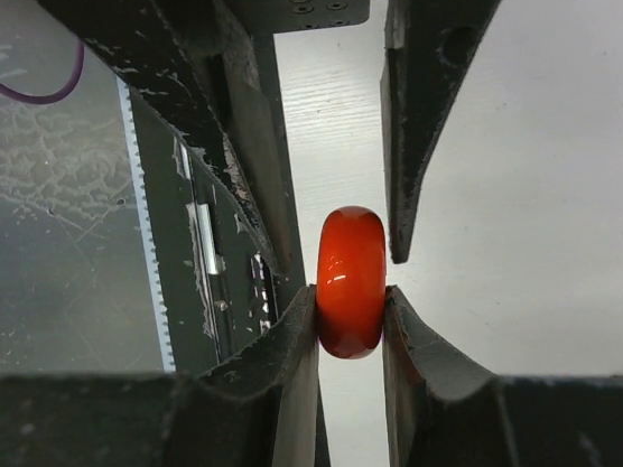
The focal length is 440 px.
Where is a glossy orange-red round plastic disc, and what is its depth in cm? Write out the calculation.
Pixel: (352, 249)
Opposite edges: (350, 206), (350, 357)
Apparent span = 357 - 206 = 151 px
True span ~ 4.6 cm
Distance from the camera = focal length * true span / apparent span = 440 * 4.6 / 151 = 13.4 cm
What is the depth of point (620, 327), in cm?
35.7
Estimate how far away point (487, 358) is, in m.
0.384
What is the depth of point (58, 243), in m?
0.467
